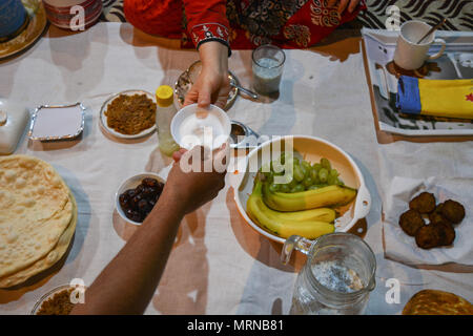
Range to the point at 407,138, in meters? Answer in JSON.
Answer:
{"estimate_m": 1.42}
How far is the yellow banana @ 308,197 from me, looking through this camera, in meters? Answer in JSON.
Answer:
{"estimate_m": 1.27}
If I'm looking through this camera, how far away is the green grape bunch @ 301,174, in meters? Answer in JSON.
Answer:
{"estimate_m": 1.28}
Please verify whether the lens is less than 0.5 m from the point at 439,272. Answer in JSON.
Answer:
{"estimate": false}
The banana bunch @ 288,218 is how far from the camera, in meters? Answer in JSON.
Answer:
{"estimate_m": 1.27}
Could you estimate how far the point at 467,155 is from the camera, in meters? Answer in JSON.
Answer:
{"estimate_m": 1.40}
